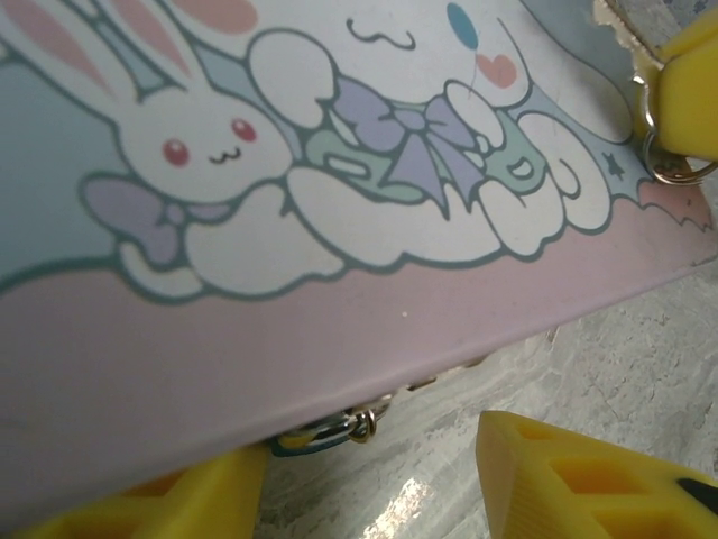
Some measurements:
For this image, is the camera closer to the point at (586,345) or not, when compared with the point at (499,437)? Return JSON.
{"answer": false}
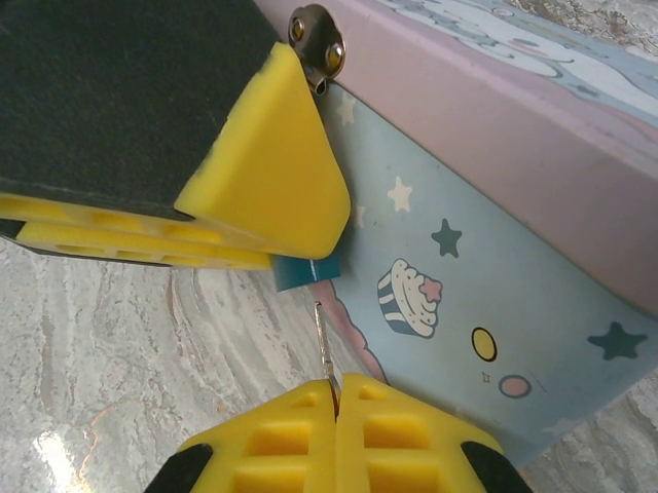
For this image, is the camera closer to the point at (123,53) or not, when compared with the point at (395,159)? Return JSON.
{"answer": true}
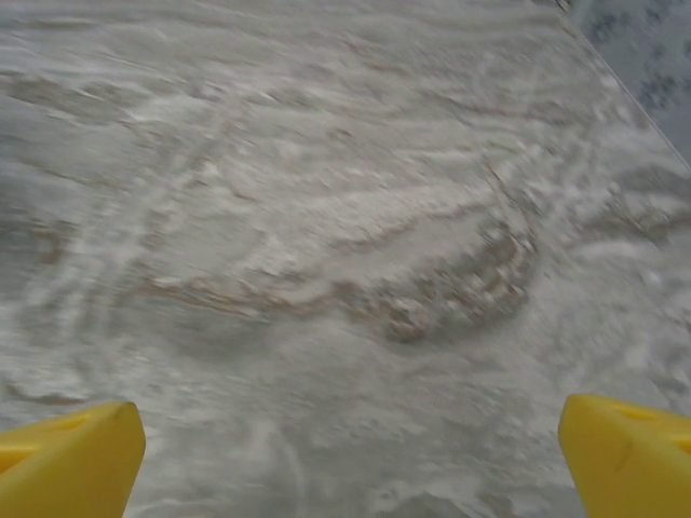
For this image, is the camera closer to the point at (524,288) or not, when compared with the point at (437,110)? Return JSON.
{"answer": true}
